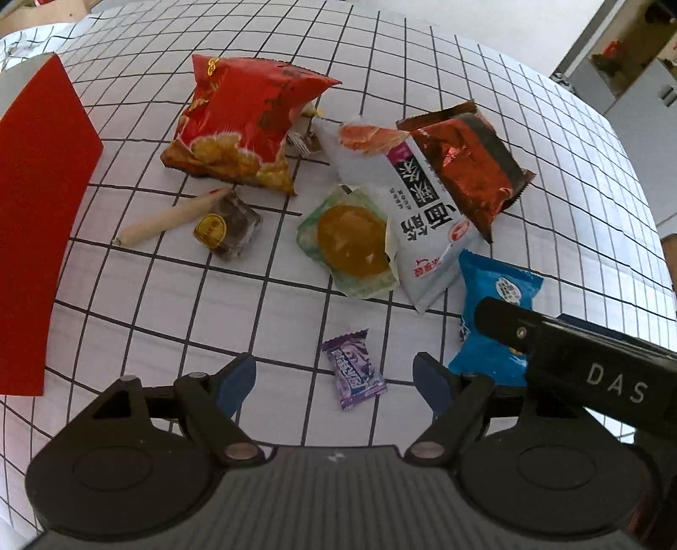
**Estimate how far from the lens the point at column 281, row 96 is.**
Approximately 15.6 centimetres

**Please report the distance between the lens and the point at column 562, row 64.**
Approximately 170.9 centimetres

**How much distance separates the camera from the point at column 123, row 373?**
Approximately 15.4 centimetres

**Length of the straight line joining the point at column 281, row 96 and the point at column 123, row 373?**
Approximately 18.7 centimetres

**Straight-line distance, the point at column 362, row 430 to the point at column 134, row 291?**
Approximately 16.3 centimetres

